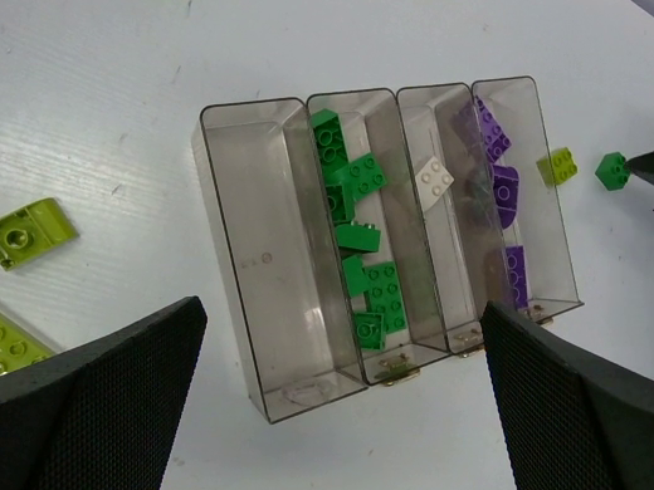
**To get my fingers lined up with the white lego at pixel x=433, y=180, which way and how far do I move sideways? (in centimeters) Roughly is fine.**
right by 7 cm

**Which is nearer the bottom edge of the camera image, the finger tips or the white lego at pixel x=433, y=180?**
the finger tips

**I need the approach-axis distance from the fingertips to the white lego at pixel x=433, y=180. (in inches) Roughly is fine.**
roughly 10 in

